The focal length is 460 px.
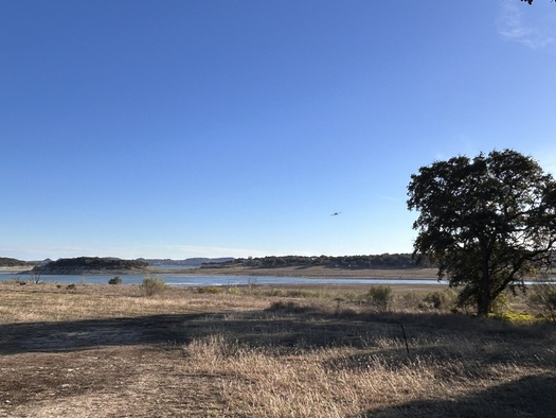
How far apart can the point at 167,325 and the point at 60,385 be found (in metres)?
14.7

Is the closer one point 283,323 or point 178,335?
point 178,335

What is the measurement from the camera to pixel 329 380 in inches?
422

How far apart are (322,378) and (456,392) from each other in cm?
303

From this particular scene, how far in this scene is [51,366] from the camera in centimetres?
1324

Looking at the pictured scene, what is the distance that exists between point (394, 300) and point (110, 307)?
29.2m

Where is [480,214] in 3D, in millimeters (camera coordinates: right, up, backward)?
(13085, -380, -29240)

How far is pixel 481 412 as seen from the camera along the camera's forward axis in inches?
303

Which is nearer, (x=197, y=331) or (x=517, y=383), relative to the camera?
(x=517, y=383)

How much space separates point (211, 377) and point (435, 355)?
7128 mm

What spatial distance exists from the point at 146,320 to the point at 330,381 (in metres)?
19.1

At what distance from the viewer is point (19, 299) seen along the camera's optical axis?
39658mm

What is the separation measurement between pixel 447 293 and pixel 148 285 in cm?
3307

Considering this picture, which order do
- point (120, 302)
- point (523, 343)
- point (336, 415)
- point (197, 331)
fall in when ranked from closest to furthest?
point (336, 415) → point (523, 343) → point (197, 331) → point (120, 302)

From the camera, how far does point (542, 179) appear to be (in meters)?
30.1

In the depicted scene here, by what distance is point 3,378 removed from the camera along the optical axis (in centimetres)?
1156

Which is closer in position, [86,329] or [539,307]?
[86,329]

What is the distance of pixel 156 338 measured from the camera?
19597 mm

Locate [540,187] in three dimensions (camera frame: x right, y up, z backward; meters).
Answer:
(17.45, 1.44, -29.97)

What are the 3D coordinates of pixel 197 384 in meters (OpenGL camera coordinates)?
(-1.89, -4.12, -10.73)

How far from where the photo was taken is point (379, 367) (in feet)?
37.9

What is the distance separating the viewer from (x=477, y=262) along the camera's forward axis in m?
32.0

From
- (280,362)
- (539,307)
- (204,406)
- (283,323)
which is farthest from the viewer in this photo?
(539,307)
